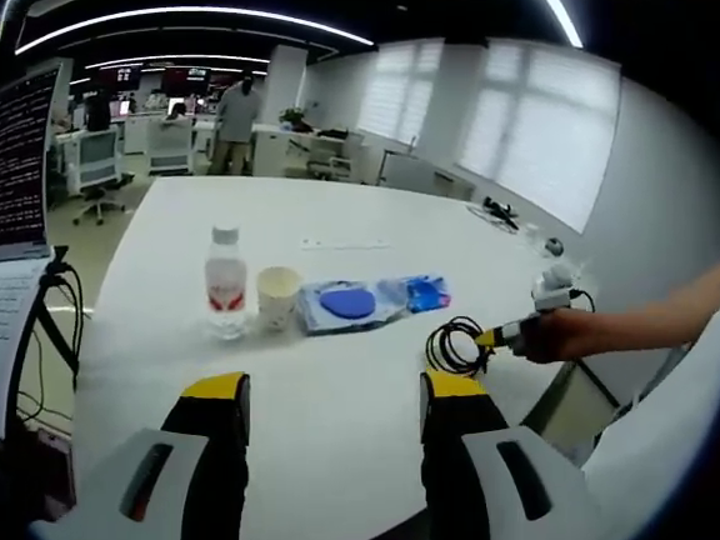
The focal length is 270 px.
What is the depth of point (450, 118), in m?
2.774
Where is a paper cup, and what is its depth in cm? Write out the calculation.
Pixel: (278, 283)
Opposite edges: (279, 266), (279, 330)
Span in the image = 330 − 266 = 64 px
Physical span ≈ 10.0 cm
Distance = focal length × physical span ÷ span in the image = 270 × 10.0 ÷ 64 = 42.2 cm
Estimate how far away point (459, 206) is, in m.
1.498
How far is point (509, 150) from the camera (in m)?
2.192
